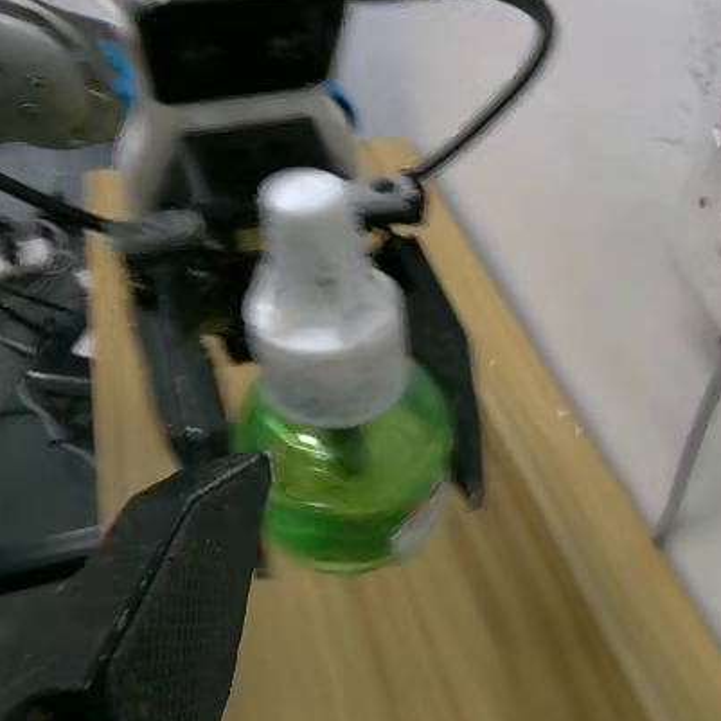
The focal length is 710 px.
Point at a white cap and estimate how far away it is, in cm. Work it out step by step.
Location: (324, 315)
Endpoints: (244, 303), (400, 292)
Apparent size = sqrt((400 - 244)**2 + (303 - 292)**2) = 156 px
Actual size ~ 2.9 cm
Distance = focal length * actual size / apparent size = 710 * 2.9 / 156 = 13.2 cm
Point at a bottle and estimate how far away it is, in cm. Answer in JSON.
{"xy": [344, 412], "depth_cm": 14.0}
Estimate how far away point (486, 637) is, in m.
0.355
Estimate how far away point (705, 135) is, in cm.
26.3
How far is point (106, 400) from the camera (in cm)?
43.7
